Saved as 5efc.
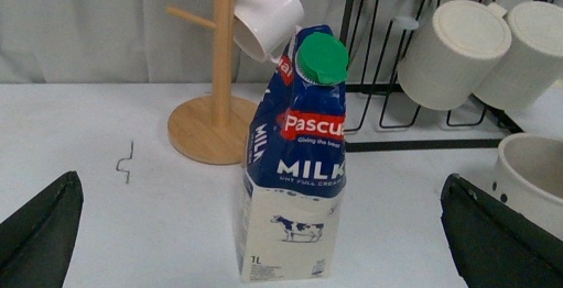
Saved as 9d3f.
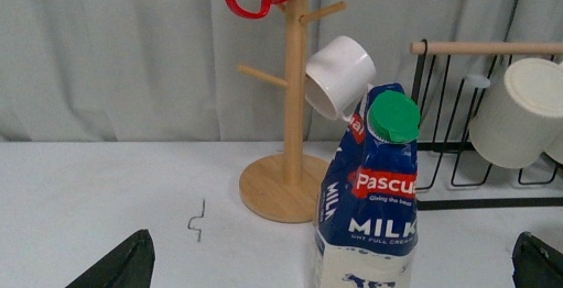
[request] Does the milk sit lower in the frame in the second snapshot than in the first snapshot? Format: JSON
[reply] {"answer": "yes"}
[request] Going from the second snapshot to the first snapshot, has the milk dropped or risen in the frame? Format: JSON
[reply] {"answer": "risen"}
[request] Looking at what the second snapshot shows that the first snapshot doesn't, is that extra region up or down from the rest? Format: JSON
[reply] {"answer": "up"}
